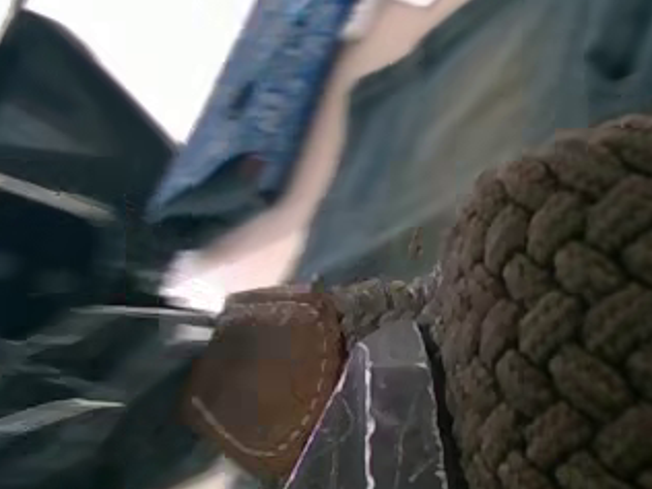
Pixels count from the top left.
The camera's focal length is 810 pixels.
Query: Is the point at <122, 236> at a shallower depth than the point at <446, 110>? Yes or no?
Result: Yes.
Query: what is distance between the point at <120, 91> and the point at <518, 343>
In centimetres, please. Use a full sentence.
Result: Measured in 3D, the distance from the point at <120, 91> to the point at <518, 343> is 117.1 centimetres.
Query: How much farther from the viewer is the point at <149, 448> than the point at <518, 343> (centimetres)? Use a full sentence.
Result: How much farther the point at <149, 448> is than the point at <518, 343> from the camera: 9.0 centimetres.
Query: I need the actual distance from the point at <628, 324> to the point at <446, 110>, not the on-screen one. In centimetres, please. Use a full sentence.
Result: Taking depth into account, the point at <628, 324> and the point at <446, 110> are 39.9 centimetres apart.
Query: Which is closest to the camera between the point at <120, 91> and the point at <628, 240>? Use a full sentence.
Result: Checking the point at <120, 91> against the point at <628, 240>, the one with less depth is the point at <628, 240>.
Query: Where along the depth axis is the point at <628, 324>, counting from the camera (centimetres)? Use a full sentence.
Result: In this image, the depth of the point at <628, 324> is roughly 6.0 centimetres.
